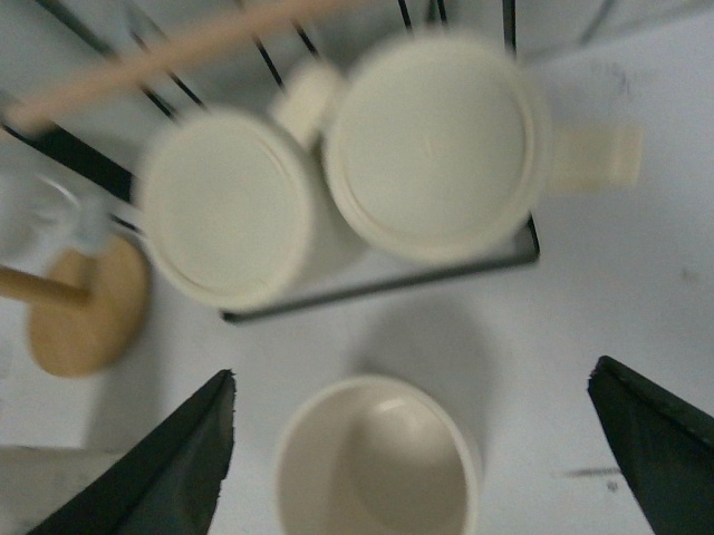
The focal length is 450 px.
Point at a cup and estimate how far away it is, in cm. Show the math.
Location: (444, 145)
Edges: (413, 260), (525, 73)
Size in the image = sqrt((525 - 413)^2 + (260 - 73)^2) = 218 px
True size ≈ 6.8 cm
Distance from the camera = focal length * true size / size in the image = 450 * 6.8 / 218 = 14.0 cm
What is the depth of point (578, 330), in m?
0.260
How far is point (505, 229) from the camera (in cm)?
14.1
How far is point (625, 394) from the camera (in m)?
0.087
